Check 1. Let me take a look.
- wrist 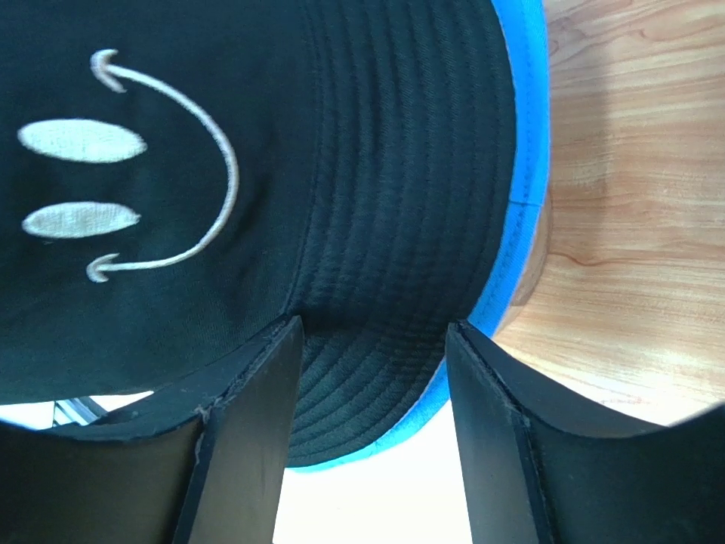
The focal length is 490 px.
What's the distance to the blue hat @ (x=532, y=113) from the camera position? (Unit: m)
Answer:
Around 0.130 m.
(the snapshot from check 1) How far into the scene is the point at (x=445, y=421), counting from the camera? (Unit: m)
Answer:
Around 0.292 m.
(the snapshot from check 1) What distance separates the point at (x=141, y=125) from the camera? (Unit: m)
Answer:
Around 0.140 m.
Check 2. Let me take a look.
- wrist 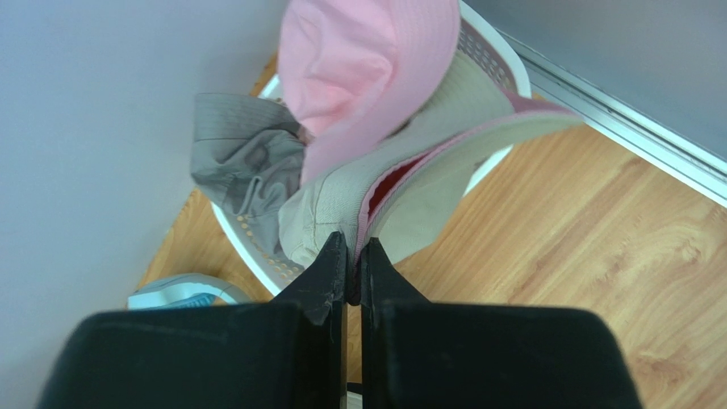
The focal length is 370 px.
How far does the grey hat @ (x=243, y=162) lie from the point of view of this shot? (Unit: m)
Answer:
Around 0.427 m.
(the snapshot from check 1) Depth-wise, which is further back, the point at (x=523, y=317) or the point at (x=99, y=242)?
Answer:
The point at (x=523, y=317).
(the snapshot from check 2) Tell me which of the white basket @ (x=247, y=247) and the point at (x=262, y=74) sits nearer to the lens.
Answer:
The white basket @ (x=247, y=247).
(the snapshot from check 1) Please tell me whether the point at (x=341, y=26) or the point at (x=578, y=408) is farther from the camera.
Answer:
The point at (x=341, y=26).
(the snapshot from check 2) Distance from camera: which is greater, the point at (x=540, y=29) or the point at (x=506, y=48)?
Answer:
The point at (x=540, y=29).
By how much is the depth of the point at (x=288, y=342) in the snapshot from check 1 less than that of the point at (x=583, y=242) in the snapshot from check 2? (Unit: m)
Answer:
0.255 m.
